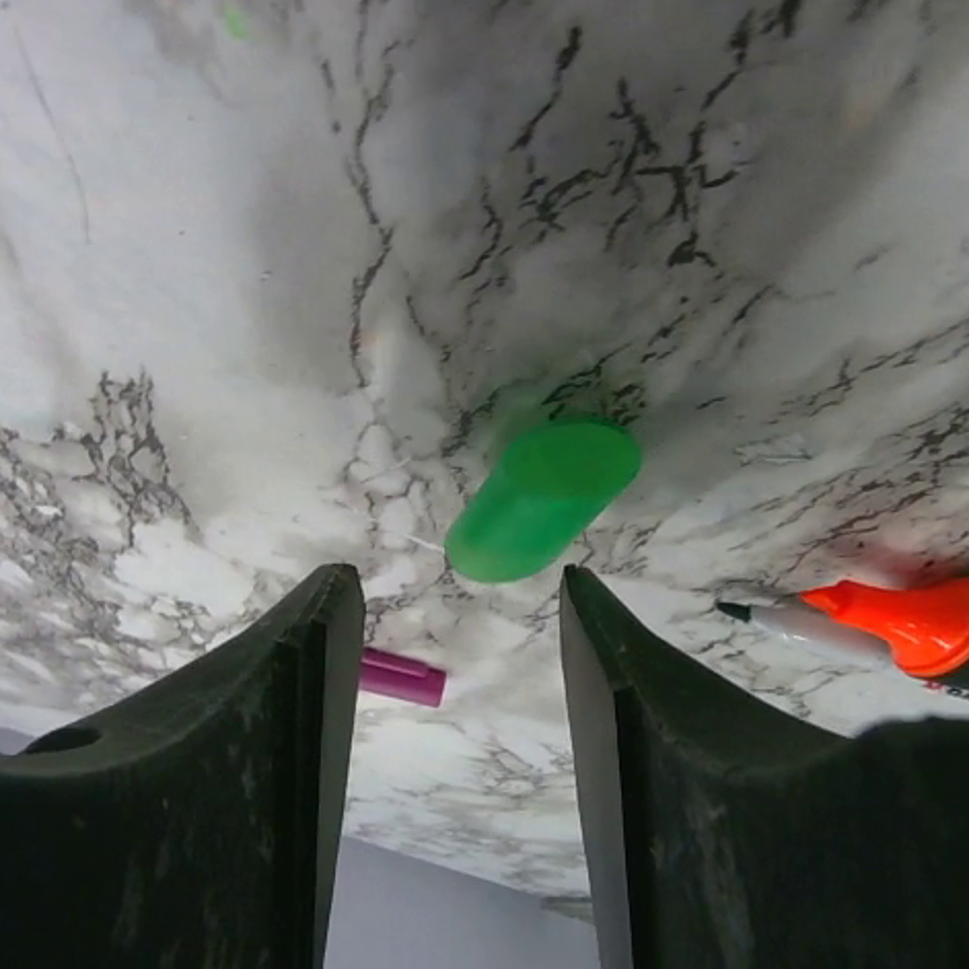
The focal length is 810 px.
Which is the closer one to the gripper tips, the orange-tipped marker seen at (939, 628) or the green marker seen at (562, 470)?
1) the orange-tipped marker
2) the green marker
2
